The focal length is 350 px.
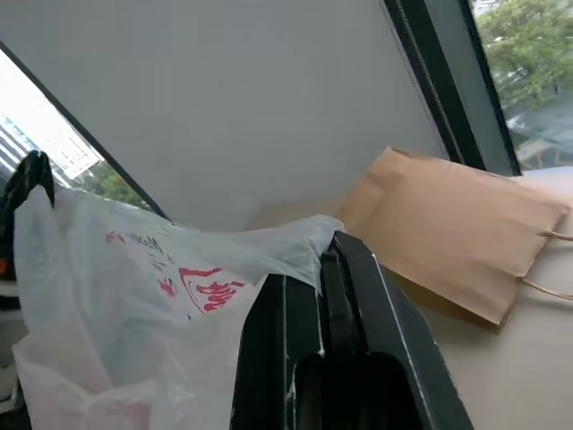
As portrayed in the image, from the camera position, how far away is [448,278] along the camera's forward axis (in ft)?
1.249

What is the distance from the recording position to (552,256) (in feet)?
1.207

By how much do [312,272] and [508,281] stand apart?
369 millimetres

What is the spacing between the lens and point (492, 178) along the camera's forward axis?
46.4 cm

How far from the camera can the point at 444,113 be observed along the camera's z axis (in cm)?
73.9

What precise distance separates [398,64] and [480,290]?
48.7 cm

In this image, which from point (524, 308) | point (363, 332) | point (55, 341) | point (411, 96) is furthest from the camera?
point (411, 96)

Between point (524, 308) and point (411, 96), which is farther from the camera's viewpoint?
point (411, 96)

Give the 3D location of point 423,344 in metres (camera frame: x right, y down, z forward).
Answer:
(0.025, 0.023, 0.062)

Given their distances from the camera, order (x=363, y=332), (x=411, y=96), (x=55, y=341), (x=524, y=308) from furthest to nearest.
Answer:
(x=411, y=96) > (x=524, y=308) > (x=55, y=341) > (x=363, y=332)

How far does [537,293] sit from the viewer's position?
13.76 inches

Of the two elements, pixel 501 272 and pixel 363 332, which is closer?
pixel 363 332

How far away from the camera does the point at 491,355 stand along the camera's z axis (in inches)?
12.98

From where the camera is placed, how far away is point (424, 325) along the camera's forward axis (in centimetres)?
6.6

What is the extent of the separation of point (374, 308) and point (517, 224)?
40.7 centimetres

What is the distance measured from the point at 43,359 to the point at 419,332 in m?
0.177

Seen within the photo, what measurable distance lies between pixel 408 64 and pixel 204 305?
719mm

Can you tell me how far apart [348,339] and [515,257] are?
390 millimetres

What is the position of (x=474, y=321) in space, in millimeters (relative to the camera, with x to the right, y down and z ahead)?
(201, 111, 364)

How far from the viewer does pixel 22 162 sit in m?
0.231

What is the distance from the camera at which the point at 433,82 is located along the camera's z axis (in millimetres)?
710

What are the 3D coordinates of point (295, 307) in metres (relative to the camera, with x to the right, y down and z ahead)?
(0.002, 0.017, 0.066)
